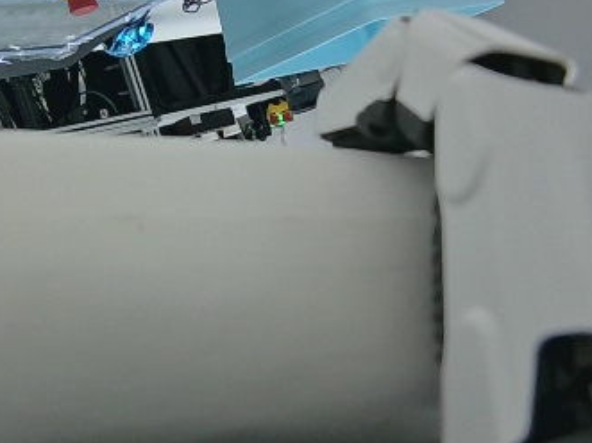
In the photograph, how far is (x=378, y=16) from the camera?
923 mm

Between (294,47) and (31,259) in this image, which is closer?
(31,259)

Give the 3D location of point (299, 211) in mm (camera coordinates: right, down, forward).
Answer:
(0, -1, 114)

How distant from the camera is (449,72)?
0.362 feet

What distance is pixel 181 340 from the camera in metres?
0.11

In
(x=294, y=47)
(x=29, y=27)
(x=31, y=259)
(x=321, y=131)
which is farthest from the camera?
(x=294, y=47)

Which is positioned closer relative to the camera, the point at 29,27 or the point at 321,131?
the point at 321,131

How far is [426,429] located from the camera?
0.12 metres

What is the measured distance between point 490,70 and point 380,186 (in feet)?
0.07

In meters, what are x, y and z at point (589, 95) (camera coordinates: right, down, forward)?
(0.037, -0.016, 0.108)

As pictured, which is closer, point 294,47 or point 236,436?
point 236,436

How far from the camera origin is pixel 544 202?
0.10m

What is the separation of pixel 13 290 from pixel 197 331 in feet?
0.08

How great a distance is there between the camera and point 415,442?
0.12 metres

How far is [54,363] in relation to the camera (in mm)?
104

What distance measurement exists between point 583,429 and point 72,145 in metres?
0.07

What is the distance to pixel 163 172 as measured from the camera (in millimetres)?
111

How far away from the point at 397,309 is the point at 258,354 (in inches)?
0.82

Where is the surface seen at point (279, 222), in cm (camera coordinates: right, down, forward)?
(-0.2, 0.0, 11.2)

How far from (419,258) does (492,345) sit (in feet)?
0.08

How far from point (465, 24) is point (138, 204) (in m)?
0.05

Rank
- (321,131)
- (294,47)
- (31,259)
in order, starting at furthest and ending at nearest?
(294,47) → (321,131) → (31,259)

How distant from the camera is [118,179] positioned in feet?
0.36
